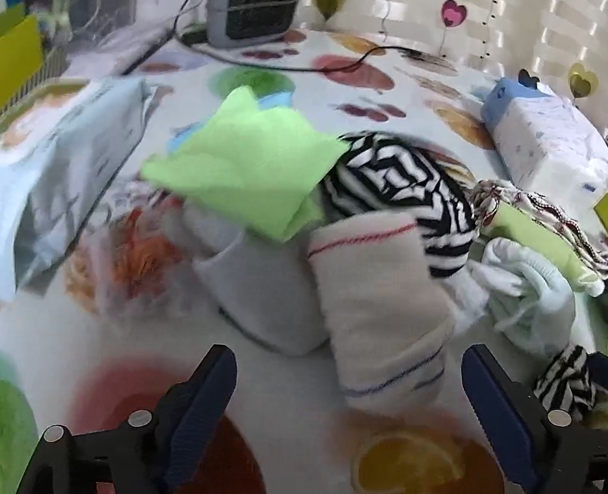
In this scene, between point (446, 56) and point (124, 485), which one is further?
point (446, 56)

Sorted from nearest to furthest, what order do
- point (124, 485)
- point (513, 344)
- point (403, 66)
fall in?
point (124, 485) → point (513, 344) → point (403, 66)

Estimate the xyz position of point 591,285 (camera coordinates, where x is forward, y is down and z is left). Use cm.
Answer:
(15.9, 2.4, -18.6)

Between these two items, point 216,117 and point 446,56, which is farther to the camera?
point 446,56

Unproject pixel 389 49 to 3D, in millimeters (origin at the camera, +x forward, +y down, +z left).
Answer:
(420, -291, -116)

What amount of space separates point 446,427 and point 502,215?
122 mm

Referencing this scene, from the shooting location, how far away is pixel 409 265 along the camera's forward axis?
0.110 meters

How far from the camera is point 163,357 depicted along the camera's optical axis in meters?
0.141

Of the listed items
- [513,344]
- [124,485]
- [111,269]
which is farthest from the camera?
[513,344]

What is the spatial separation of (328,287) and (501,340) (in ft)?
0.389

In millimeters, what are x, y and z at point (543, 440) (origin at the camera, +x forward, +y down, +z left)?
(55, 47, -56)

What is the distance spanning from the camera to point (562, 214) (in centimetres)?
16.5

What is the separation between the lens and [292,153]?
152 millimetres

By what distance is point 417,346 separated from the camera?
0.105m

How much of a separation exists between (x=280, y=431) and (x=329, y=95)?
0.282 m

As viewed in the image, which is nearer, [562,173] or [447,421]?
[447,421]

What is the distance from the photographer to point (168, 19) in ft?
1.460

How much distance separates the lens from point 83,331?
142mm

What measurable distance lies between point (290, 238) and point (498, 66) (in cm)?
58.4

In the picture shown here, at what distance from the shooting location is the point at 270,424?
129mm

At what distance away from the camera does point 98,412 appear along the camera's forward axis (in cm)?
11.9

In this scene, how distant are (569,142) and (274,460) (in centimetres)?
28.9

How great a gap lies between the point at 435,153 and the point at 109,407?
11.26 inches
